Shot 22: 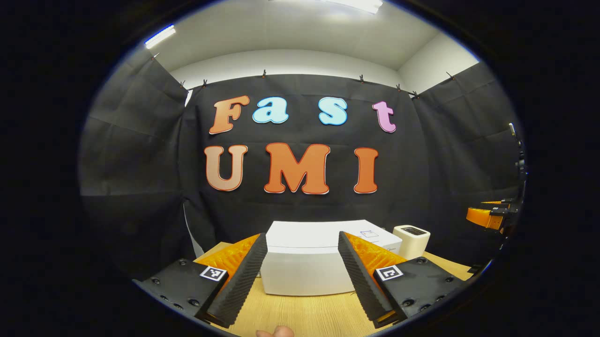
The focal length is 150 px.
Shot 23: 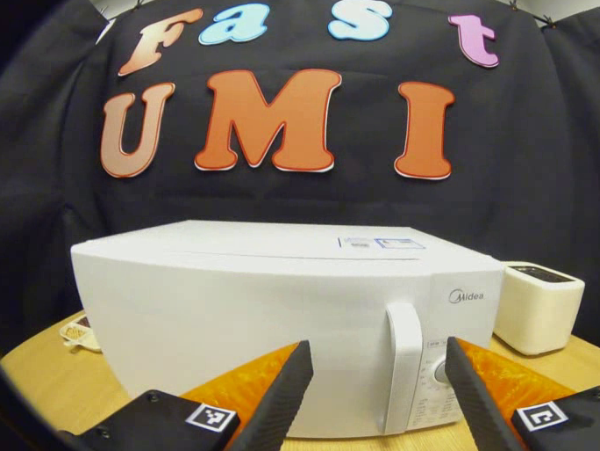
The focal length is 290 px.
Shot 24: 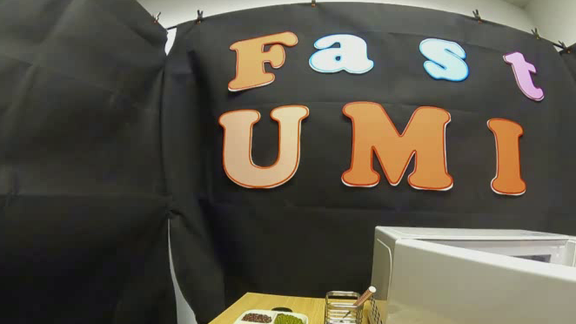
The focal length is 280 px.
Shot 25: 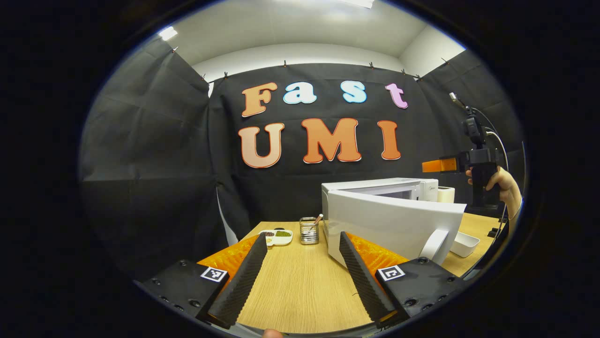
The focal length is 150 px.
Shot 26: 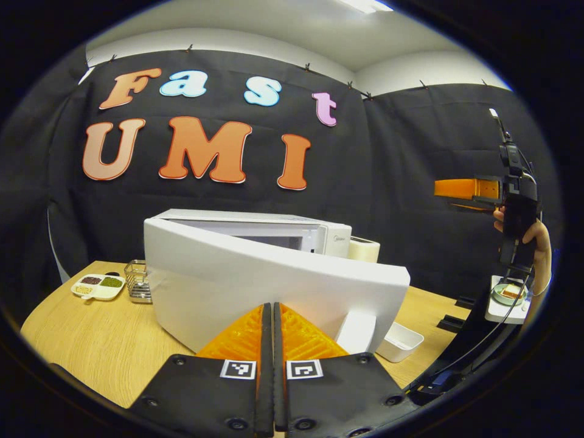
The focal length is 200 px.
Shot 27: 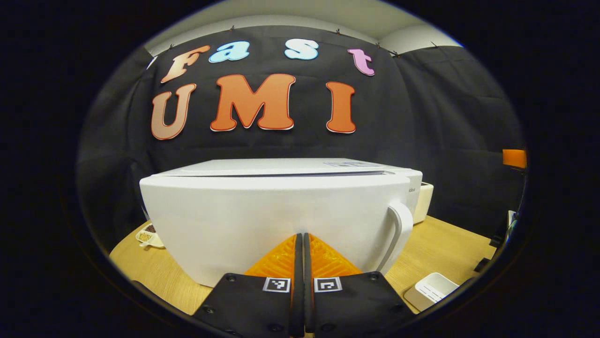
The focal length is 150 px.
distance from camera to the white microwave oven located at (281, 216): 133 mm
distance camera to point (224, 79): 526 mm
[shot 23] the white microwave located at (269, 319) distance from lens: 192 mm
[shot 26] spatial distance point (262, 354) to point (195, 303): 168 mm
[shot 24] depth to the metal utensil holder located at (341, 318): 491 mm
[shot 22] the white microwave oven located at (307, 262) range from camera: 316 mm
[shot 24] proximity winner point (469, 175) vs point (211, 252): Point (469, 175)
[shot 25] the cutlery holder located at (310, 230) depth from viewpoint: 604 mm
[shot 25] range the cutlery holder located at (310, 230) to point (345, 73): 1290 mm
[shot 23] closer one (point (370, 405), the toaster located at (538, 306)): Point (370, 405)
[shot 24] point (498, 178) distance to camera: 784 mm
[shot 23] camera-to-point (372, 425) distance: 199 mm
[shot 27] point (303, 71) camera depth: 604 mm
